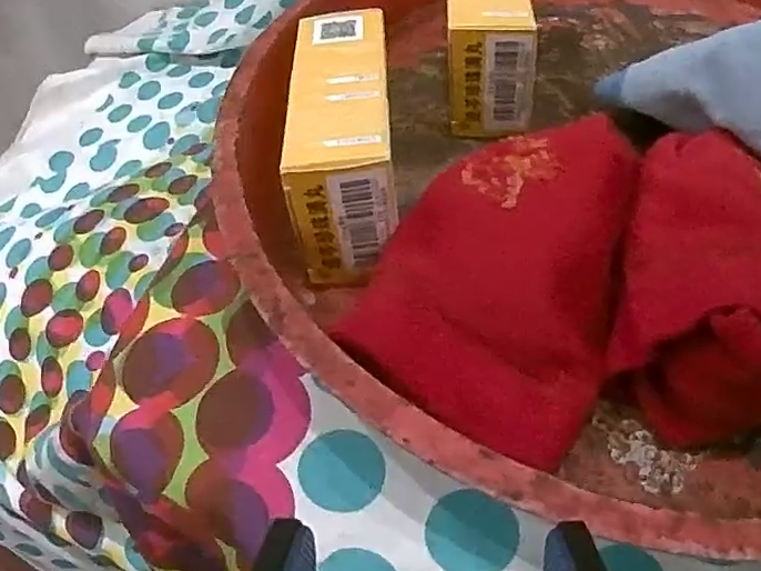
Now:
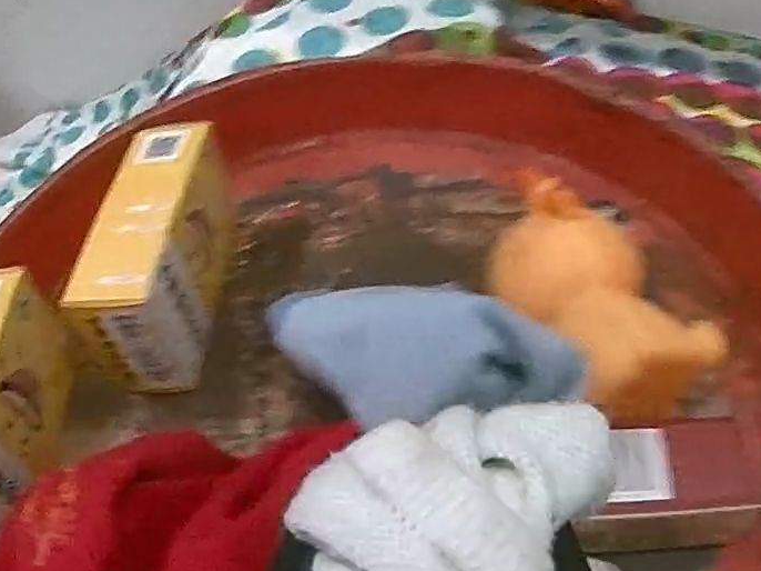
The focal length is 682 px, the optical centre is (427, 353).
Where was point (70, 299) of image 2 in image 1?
[457, 25]
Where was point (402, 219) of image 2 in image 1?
[653, 34]
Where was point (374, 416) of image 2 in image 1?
out of view
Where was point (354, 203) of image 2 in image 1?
[607, 22]
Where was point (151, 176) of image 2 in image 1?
out of view
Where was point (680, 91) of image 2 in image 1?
out of view
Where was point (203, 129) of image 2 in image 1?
out of view
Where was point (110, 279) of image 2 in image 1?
[492, 14]
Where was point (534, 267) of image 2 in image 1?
out of view
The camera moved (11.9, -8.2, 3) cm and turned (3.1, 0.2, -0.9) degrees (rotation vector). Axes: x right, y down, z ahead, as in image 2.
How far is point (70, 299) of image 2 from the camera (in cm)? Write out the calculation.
Match in image 1: (457, 25)
Lens distortion: too large to triangulate
Depth ≈ 18.6 cm
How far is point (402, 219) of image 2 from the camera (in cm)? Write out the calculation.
Match in image 1: (653, 34)
Lens distortion: too large to triangulate
Depth ≈ 26.6 cm
